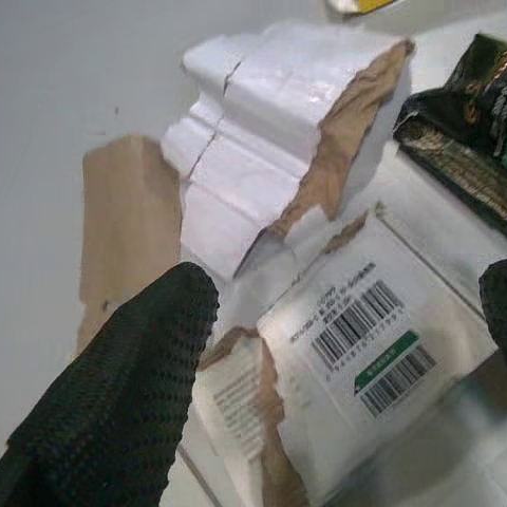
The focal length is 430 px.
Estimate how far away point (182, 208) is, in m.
0.207
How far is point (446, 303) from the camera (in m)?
0.141
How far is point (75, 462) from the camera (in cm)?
5.4
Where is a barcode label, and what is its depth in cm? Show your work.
Pixel: (415, 364)
Edges: (368, 408), (428, 354)
Apparent size = sqrt((428 - 368)^2 + (408 - 354)^2) = 81 px
Real size ≈ 2.6 cm
Depth = focal length * real size / apparent size = 430 * 2.6 / 81 = 13.8 cm
